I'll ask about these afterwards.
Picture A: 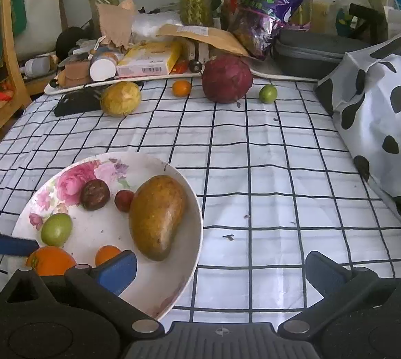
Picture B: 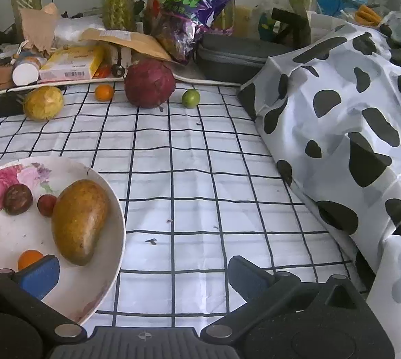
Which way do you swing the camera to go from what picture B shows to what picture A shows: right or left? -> Left
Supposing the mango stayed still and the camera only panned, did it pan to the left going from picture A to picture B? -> No
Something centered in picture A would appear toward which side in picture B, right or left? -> Left
